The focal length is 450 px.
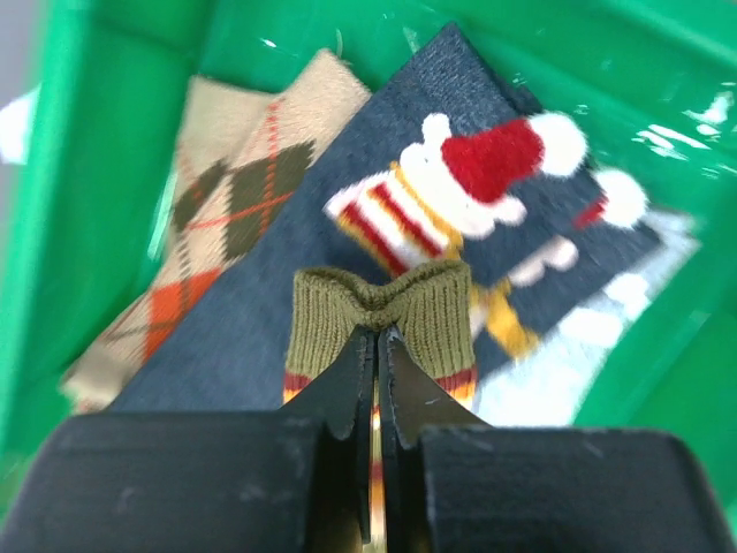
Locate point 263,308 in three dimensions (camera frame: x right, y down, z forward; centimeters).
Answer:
(-4.3, 1.2, 17.5)

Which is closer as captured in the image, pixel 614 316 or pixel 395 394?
pixel 395 394

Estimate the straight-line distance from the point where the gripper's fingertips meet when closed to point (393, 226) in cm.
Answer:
4.0

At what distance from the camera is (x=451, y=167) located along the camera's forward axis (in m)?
0.150

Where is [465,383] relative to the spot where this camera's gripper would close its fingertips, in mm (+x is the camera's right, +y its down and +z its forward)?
(31, 18, 9)

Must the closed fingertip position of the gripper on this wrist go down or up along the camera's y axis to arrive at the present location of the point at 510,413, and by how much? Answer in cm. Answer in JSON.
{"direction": "down", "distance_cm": 3.8}

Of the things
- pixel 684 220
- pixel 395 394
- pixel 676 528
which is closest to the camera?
pixel 676 528

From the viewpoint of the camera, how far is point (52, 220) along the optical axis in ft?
0.439

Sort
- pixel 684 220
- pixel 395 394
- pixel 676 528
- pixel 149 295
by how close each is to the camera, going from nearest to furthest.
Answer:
1. pixel 676 528
2. pixel 395 394
3. pixel 684 220
4. pixel 149 295

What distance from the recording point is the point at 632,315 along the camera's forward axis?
17.0 centimetres

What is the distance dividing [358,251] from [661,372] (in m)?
0.133

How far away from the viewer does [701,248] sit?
16.9 cm

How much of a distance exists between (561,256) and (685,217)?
0.142ft

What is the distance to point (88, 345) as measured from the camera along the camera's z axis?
0.589 ft

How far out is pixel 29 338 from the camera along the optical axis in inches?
5.80

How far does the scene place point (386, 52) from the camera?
159 millimetres

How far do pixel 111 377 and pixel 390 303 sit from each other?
4.93 inches

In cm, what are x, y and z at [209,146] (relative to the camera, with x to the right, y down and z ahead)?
(-6.2, -4.9, 16.7)

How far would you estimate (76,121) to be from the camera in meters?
0.126

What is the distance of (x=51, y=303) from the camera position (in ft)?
0.491

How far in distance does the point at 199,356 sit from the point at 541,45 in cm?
17.1

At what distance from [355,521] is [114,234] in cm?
14.4

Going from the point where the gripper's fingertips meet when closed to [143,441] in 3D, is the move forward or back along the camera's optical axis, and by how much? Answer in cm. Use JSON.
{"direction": "back", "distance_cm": 11.6}

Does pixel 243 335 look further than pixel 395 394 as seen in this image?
Yes

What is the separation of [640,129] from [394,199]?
0.090 metres

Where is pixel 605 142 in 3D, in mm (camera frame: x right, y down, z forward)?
(83, -49, 161)
